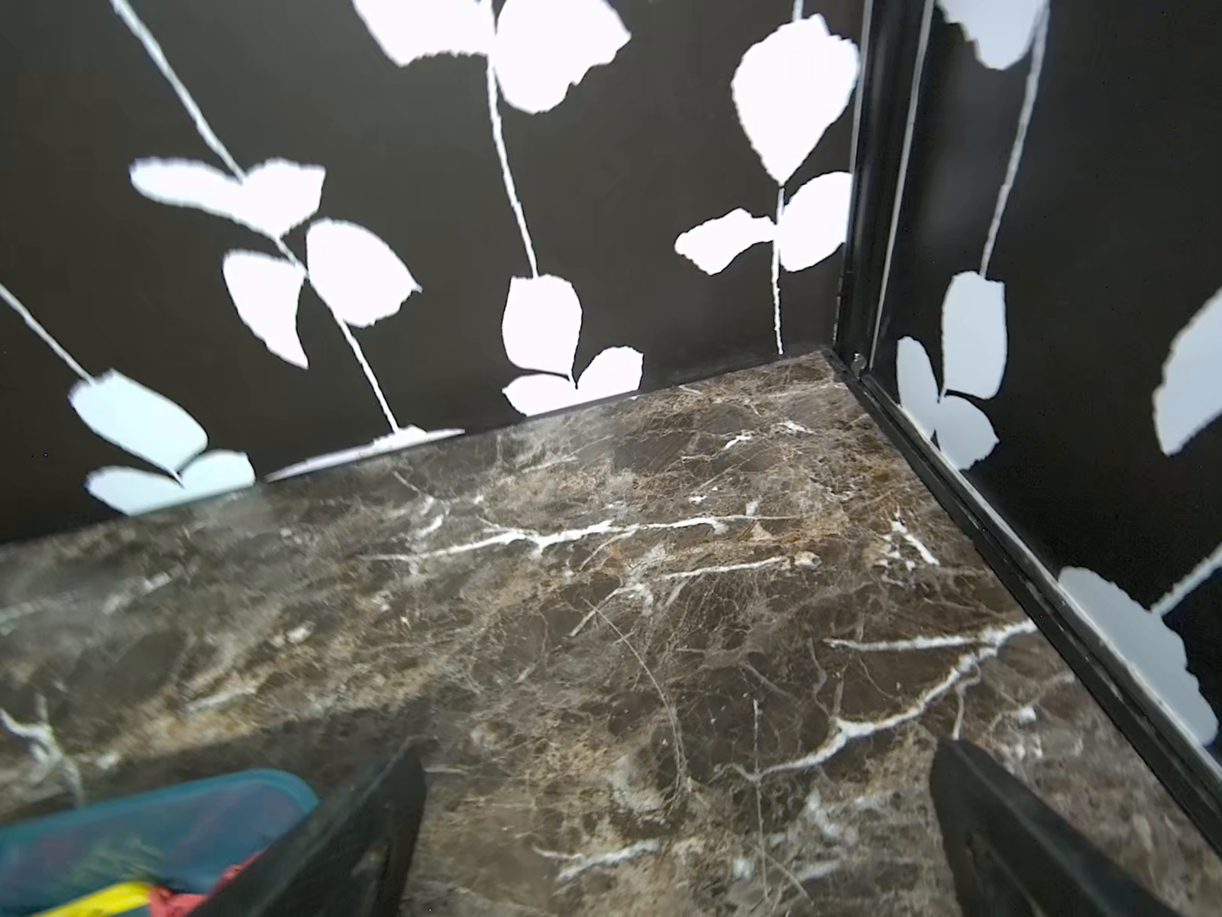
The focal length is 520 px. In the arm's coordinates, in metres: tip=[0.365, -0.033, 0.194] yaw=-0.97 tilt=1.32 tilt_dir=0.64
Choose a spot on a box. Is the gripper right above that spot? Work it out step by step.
Box: at (144, 818)
Spot straight below the gripper: below the picture
Error right in the picture: about -0.272 m
Error up in the picture: about 0.041 m
Picture right, in the arm's axes = (cos(yaw), sin(yaw)) = (cos(-0.97), sin(-0.97)) = (0.565, -0.825)
Picture up, in the arm's axes = (-sin(yaw), cos(yaw)) = (0.825, 0.565)
Move = error right * picture right + error up * picture up = -0.272 * (0.565, -0.825) + 0.041 * (0.825, 0.565) = (-0.120, 0.248) m
New position = tip + move = (0.365, -0.033) + (-0.120, 0.248) = (0.245, 0.215) m
Length of the move = sqrt((-0.120)^2 + 0.248^2) = 0.276 m
Lined up (within 0.02 m)? 0.276 >= 0.02, so no
